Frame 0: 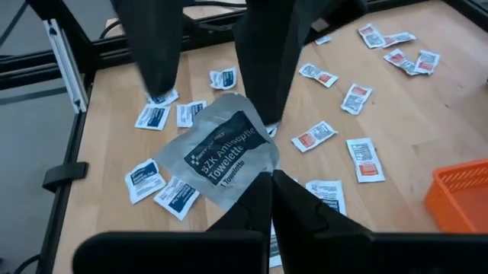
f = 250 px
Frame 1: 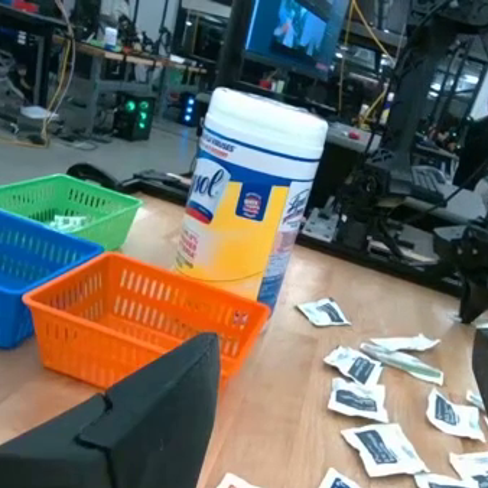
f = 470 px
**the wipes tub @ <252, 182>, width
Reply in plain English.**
I'd put it at 0.096 m.

